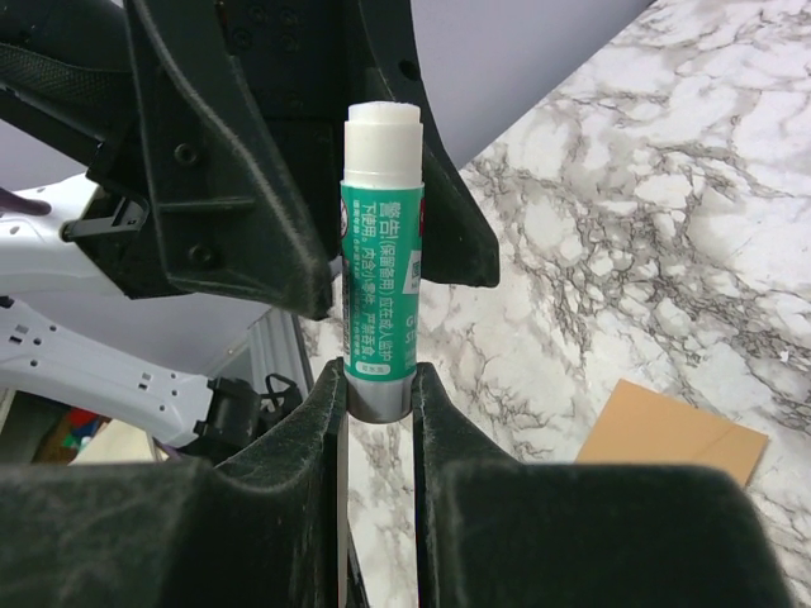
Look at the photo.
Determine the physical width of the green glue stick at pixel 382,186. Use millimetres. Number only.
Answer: 18
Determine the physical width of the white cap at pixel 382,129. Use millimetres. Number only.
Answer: 17
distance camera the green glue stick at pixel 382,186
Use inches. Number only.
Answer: 4.2
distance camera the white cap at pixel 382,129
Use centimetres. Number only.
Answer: 10.3
